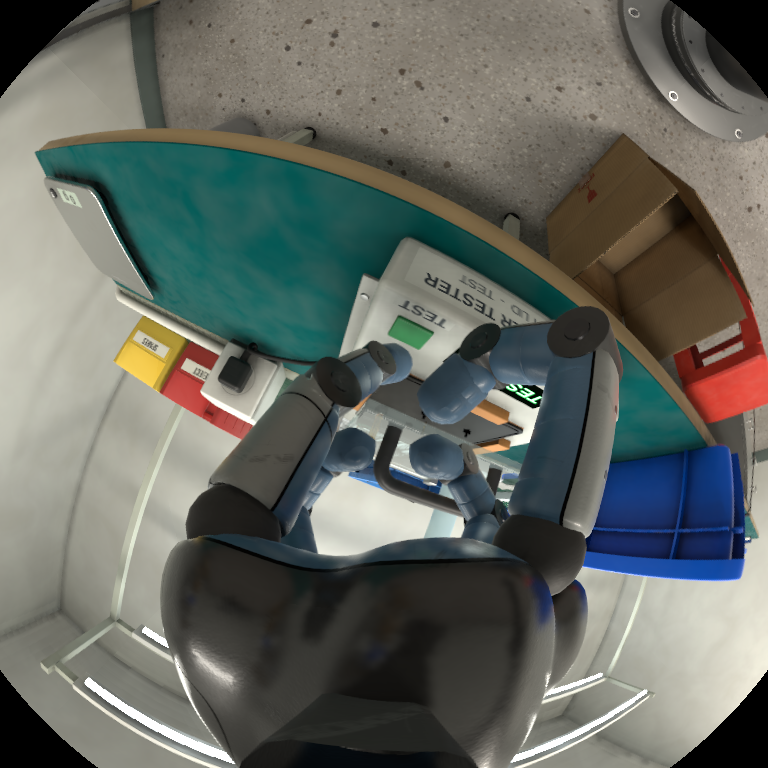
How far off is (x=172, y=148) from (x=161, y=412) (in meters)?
1.57

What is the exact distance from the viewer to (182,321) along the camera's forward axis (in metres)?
0.41

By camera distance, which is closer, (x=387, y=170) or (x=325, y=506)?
(x=387, y=170)

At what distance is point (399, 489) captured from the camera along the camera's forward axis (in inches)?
6.44

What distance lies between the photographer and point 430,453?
11.0cm

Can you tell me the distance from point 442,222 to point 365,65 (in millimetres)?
832

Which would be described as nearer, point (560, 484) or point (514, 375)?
point (560, 484)

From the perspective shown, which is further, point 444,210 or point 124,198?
point 124,198

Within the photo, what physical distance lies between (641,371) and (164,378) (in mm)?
694

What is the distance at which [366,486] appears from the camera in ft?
4.60

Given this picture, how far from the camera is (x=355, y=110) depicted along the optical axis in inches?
22.53

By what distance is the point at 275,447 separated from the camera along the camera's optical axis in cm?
5.5

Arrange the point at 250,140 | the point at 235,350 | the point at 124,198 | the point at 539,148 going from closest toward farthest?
the point at 250,140 < the point at 124,198 < the point at 235,350 < the point at 539,148

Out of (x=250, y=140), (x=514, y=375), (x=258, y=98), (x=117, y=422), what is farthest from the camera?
(x=117, y=422)

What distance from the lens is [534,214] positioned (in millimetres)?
701

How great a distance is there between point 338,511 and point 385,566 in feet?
4.77

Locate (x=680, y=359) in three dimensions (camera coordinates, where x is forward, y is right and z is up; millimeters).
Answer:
(481, 798, 66)

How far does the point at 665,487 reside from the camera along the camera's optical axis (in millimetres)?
192

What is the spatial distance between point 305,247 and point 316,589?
187mm

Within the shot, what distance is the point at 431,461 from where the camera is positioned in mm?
109

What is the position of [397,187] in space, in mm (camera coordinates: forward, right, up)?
(125, 7, 101)

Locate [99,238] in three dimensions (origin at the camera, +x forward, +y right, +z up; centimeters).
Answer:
(19.4, -34.5, 17.7)

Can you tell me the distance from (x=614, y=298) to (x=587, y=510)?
3.174ft
